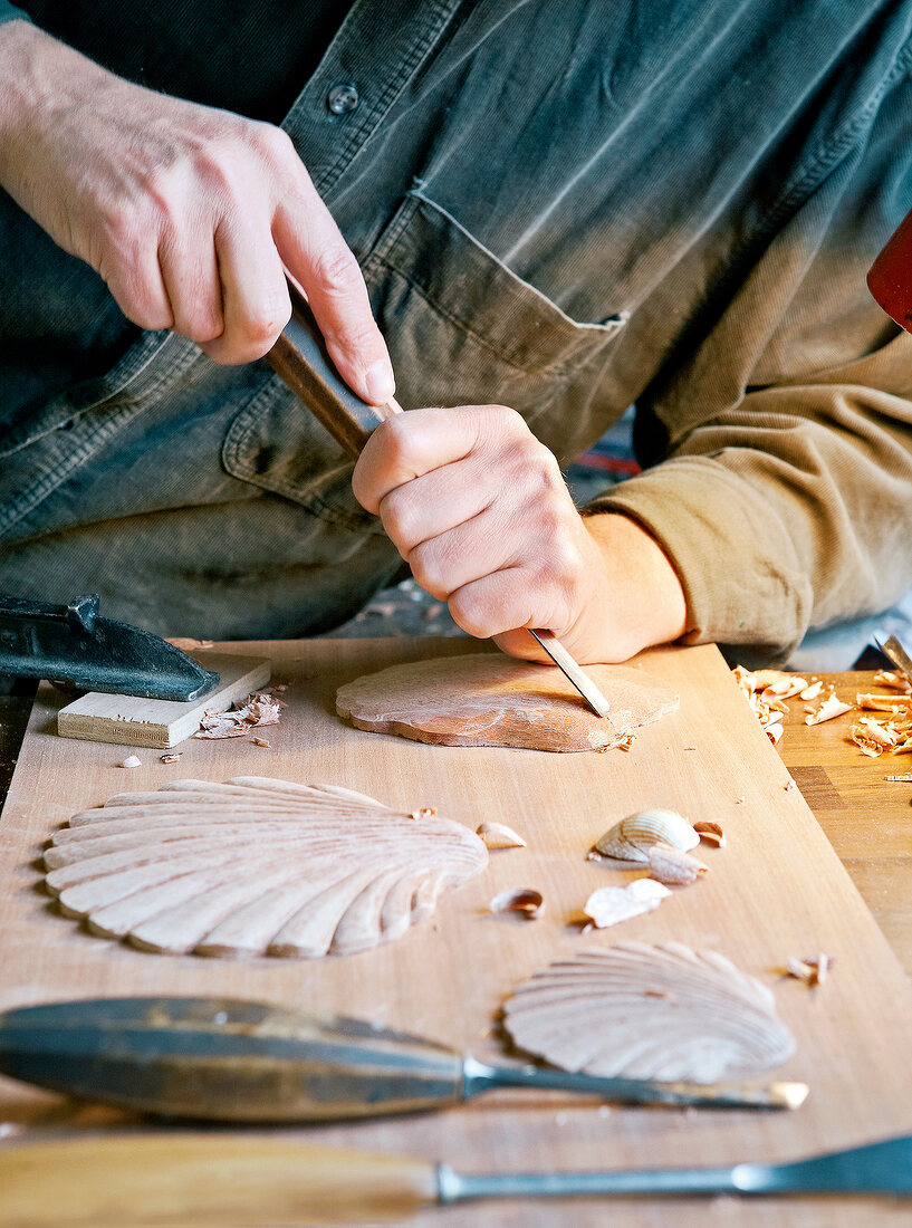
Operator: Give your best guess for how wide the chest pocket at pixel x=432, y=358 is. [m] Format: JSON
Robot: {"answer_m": 0.136}
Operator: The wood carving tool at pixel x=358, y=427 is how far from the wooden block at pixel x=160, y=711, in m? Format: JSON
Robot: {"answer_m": 0.138}
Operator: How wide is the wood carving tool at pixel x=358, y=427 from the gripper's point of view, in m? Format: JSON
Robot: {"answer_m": 0.026}
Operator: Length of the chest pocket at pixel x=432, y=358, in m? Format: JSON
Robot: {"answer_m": 0.202}
